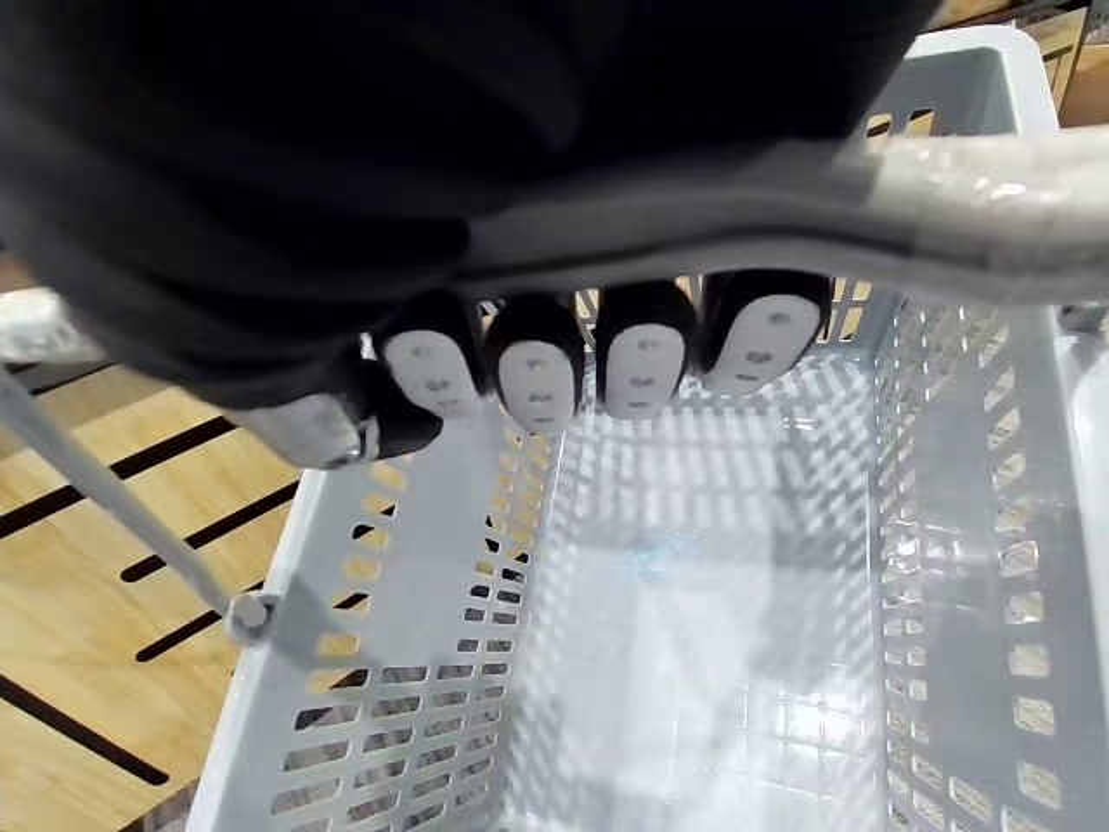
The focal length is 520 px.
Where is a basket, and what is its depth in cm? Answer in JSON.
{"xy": [799, 605], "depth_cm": 30.1}
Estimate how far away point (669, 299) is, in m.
0.079
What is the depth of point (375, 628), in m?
0.231
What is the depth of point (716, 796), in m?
0.282
